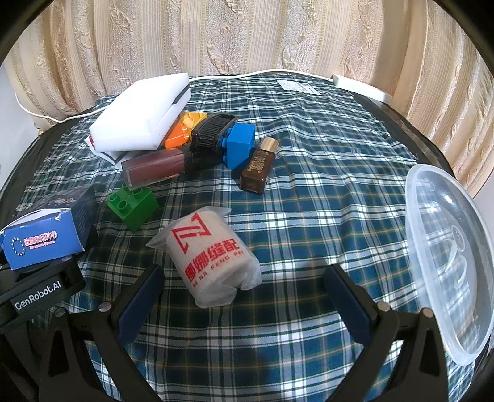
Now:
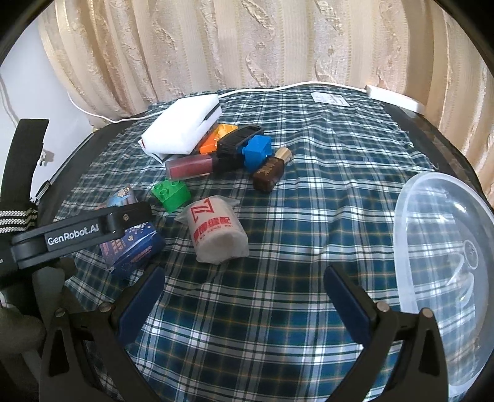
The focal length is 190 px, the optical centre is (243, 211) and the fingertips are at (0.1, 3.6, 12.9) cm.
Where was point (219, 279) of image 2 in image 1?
[228, 319]
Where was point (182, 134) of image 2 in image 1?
[148, 121]
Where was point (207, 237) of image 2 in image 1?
[212, 276]
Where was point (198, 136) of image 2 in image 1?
[166, 125]
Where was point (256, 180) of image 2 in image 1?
[246, 179]
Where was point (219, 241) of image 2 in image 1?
[228, 277]
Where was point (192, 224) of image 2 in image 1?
[178, 254]
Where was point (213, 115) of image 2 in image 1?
[182, 99]
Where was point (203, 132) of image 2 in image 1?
[171, 120]
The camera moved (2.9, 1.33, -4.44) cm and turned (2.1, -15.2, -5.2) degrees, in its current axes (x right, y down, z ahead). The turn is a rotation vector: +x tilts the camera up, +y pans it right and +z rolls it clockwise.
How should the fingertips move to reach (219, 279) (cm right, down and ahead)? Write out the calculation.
Match in image 1: (228, 319)
Lens distortion: too large to triangulate
Depth ≈ 13.6 cm
Right of the camera ≈ -1.9 cm
Down from the camera ≈ 5.1 cm
From the fingertips = (right, down, depth) − fingertips = (-1.9, 5.1, 13.6) − (0.1, 3.6, 12.9) = (-2.0, 1.5, 0.7) cm
Would closing now pinch that exact spot? maybe
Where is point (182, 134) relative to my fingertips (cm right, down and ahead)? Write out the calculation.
Match in image 1: (148, 121)
Lens distortion: too large to triangulate
Depth ≈ 15.9 cm
Right of the camera ≈ -5.7 cm
Down from the camera ≈ -7.2 cm
From the fingertips = (right, down, depth) − fingertips = (-5.7, -7.2, 15.9) − (0.1, 3.6, 12.9) = (-5.8, -10.8, 3.0) cm
Would closing now pinch that exact spot? no
